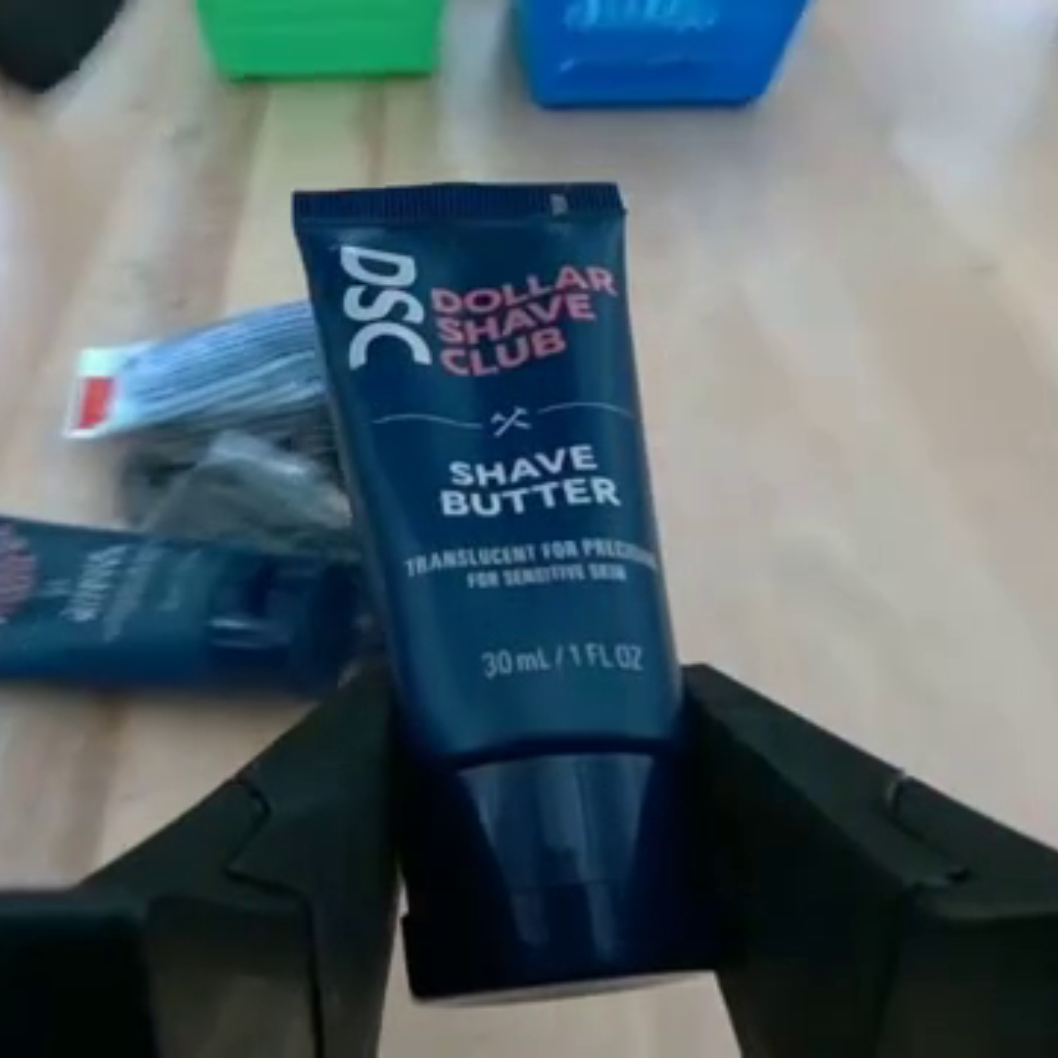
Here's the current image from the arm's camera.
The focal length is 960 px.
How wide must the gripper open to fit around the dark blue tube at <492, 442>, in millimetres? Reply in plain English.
The real-world width of the dark blue tube at <492, 442> is close to 28 millimetres.

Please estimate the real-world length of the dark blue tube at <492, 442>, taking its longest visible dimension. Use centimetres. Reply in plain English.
The estimate for the length of the dark blue tube at <492, 442> is 8.0 centimetres.

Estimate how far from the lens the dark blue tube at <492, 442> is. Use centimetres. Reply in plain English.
Looking through the camera, the dark blue tube at <492, 442> is about 9.6 centimetres away.

